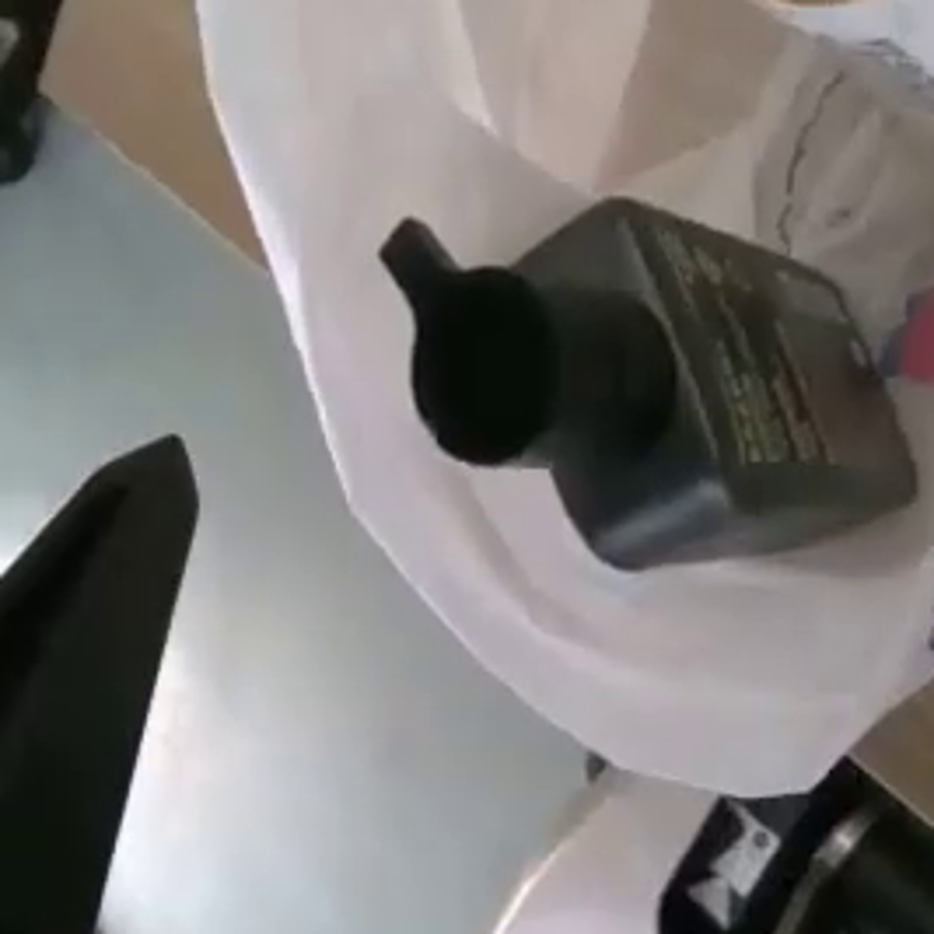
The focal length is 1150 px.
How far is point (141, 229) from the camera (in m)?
1.911
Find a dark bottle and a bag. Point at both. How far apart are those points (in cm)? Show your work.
Dark bottle: pixel (708, 393), depth ~ 19.5 cm
Bag: pixel (337, 187), depth ~ 18.7 cm
Difference in the image plane ~ 7.0 cm
Depth difference = 19.5 - 18.7 = 0.8 cm
Distance = sqrt(difference in the image plane**2 + depth difference**2) = sqrt(7.0**2 + 0.8**2) = 7.0 cm
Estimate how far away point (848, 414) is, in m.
0.239
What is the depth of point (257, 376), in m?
1.730
